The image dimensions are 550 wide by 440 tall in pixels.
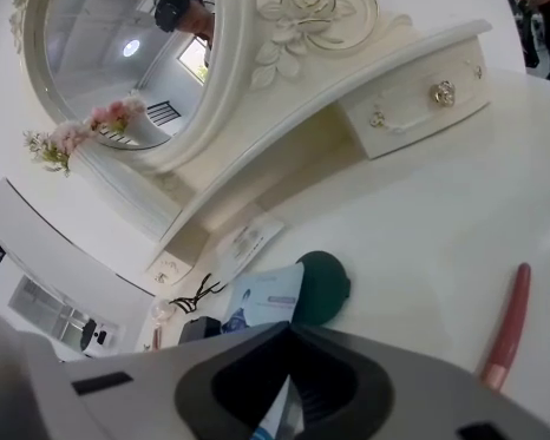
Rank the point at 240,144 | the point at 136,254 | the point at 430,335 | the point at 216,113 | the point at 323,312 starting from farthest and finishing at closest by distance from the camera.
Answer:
the point at 136,254, the point at 240,144, the point at 216,113, the point at 323,312, the point at 430,335

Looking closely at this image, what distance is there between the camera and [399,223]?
110 mm

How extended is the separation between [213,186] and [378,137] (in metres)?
0.20

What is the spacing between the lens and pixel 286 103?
9.66 inches

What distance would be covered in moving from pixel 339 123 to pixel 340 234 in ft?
0.63

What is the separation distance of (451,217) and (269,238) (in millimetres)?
178

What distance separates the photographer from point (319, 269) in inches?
4.77

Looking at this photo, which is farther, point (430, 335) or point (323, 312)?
point (323, 312)

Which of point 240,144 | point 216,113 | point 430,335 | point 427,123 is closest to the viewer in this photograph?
point 430,335

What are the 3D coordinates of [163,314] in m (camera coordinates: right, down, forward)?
(-0.218, 0.174, 0.287)

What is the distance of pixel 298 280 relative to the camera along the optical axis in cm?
13.2

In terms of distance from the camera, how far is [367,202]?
145 mm

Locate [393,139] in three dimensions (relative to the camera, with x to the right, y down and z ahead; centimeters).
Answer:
(11.8, -8.5, 15.3)

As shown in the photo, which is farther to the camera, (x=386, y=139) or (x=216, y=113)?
(x=216, y=113)

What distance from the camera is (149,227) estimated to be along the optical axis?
30.9 centimetres

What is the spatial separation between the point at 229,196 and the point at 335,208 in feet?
0.81

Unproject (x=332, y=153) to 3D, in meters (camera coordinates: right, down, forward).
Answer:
(0.085, -0.102, 0.255)

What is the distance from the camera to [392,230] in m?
0.11

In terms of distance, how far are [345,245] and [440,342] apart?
92 mm

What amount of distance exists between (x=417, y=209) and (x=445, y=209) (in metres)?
0.02

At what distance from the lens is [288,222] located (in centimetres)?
21.4

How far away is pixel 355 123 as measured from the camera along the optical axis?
156 mm
